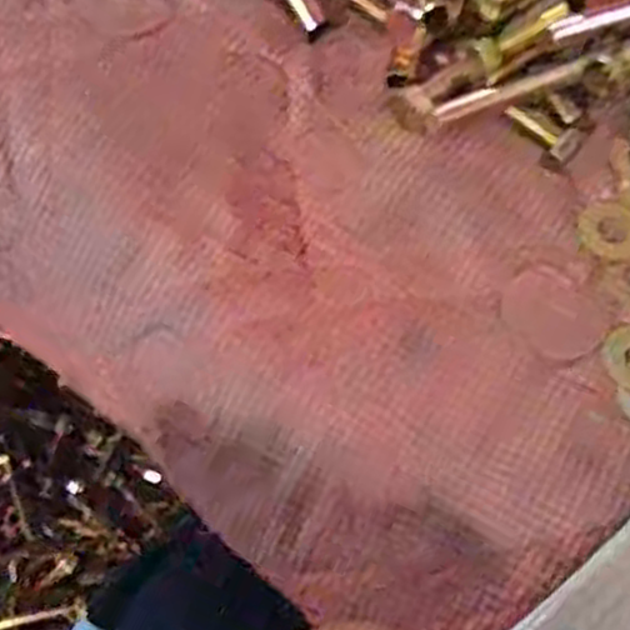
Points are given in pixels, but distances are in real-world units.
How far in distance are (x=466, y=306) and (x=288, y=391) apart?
0.219 feet

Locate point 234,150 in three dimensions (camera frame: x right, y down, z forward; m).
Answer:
(-0.028, -0.056, 0.335)

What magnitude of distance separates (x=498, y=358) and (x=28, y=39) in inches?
7.88

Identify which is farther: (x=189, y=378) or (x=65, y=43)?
(x=65, y=43)

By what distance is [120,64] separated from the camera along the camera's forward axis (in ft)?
1.122

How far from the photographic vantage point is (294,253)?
321mm

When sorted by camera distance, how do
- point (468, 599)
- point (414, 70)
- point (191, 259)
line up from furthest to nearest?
point (414, 70)
point (191, 259)
point (468, 599)

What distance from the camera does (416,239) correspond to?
32.9 centimetres

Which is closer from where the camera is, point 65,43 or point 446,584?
point 446,584

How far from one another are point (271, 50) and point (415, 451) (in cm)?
15.9

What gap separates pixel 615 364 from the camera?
0.317m

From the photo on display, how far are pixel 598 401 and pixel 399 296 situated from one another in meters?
0.074

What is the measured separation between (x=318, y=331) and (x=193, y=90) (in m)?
0.100

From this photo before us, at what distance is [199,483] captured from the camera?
0.323 m

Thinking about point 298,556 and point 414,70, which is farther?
point 414,70

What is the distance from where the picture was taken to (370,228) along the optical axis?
0.330m

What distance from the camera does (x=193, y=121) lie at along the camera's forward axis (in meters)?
0.335

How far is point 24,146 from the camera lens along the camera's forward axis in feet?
1.119

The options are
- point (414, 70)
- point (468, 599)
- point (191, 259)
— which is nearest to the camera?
point (468, 599)

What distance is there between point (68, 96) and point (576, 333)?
194mm

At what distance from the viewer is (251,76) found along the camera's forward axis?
1.149 ft

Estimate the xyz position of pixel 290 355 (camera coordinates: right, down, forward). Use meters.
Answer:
(-0.008, 0.013, 0.308)

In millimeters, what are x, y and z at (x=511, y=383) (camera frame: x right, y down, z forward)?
(64, 22, 306)
